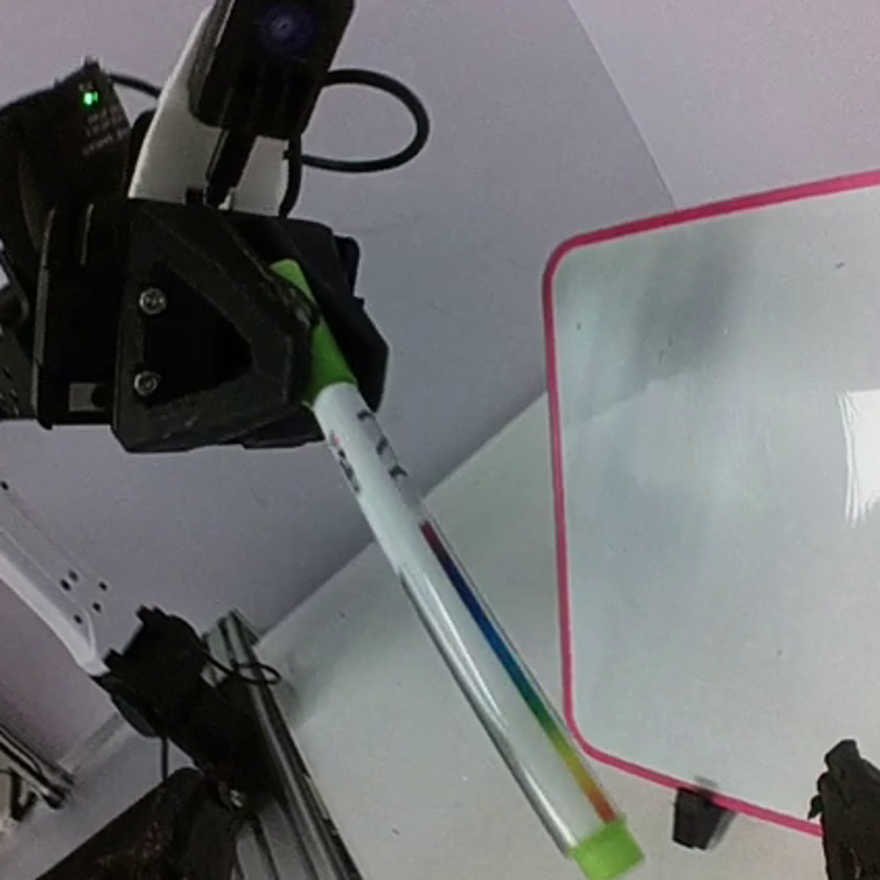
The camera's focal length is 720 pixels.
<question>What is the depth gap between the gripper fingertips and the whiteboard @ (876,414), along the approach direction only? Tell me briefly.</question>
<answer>About 0.167 m, forward only.</answer>
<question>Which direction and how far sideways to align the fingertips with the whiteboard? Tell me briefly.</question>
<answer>About 0.134 m right, I think.</answer>
